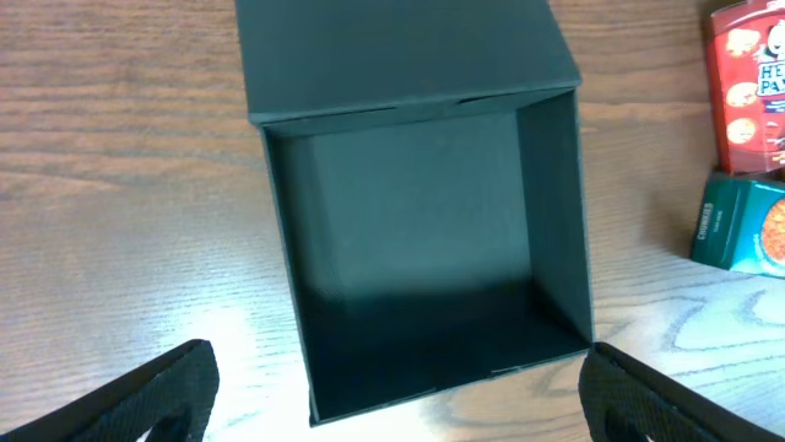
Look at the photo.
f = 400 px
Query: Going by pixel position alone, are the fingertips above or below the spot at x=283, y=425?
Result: above
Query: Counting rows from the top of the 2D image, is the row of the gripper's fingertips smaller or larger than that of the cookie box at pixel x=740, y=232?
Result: larger
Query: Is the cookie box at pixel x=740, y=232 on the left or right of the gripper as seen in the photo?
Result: right
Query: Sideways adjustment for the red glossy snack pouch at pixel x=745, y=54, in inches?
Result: right: 11.2
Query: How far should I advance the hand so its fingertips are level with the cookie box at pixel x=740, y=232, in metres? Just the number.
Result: 0.226
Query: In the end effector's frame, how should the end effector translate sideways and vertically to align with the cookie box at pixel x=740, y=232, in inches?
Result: right: 11.5 and down: 3.3
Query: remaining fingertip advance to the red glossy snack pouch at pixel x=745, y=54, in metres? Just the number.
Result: 0.278
